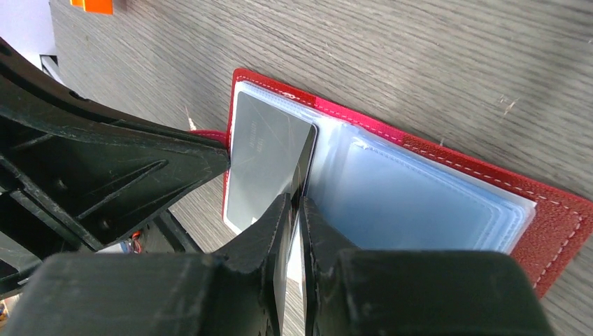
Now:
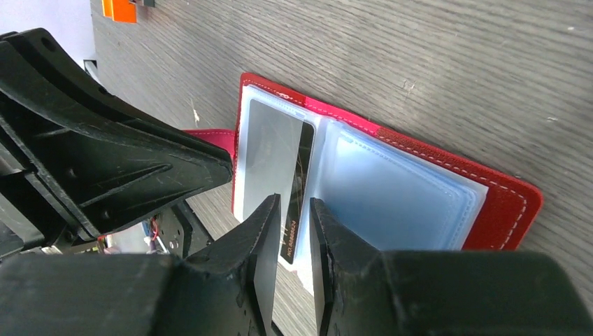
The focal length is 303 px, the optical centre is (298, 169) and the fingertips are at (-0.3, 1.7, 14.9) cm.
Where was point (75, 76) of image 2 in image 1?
[40, 80]
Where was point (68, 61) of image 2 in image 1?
[26, 64]
